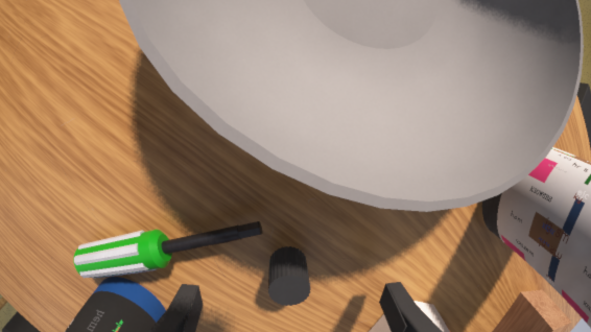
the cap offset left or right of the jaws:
0.3 cm to the left
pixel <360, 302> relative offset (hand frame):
4.4 cm to the right / 2.8 cm down / 2.0 cm forward
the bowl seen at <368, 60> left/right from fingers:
2.9 cm to the right
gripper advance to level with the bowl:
2.0 cm
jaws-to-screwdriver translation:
6.8 cm to the left / 2.3 cm up / 0.4 cm forward
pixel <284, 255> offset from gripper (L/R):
0.4 cm to the left
